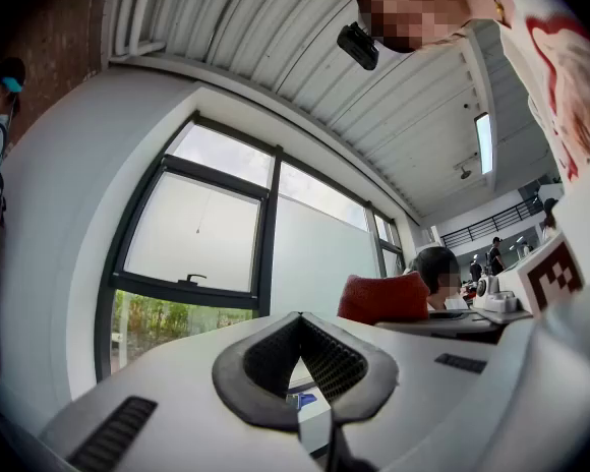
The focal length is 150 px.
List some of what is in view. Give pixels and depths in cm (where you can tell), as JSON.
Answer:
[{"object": "window", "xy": [196, 232]}, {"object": "cloth", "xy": [381, 297], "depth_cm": 10.9}]

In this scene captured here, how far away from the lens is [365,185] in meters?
2.16

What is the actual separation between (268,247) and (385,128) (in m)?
2.07

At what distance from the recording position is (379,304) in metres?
0.11

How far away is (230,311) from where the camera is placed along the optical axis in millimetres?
923

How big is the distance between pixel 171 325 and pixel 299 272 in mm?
1013

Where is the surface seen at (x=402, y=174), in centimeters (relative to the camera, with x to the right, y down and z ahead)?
(185.5, -107.2, 223.2)

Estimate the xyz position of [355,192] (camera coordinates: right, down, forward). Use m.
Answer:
(0.974, -0.700, 2.329)

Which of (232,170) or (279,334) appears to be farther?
(232,170)

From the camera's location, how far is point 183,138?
1085 millimetres

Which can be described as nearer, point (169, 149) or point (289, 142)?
point (169, 149)

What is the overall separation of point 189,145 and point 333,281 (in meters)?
1.88

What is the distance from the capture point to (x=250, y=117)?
51.60 inches

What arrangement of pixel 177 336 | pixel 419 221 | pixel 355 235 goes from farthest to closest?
pixel 419 221 > pixel 355 235 > pixel 177 336

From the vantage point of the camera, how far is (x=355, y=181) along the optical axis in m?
2.10

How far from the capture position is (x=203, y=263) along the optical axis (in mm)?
912

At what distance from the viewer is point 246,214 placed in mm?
1215

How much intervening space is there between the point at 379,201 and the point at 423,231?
6.399 feet
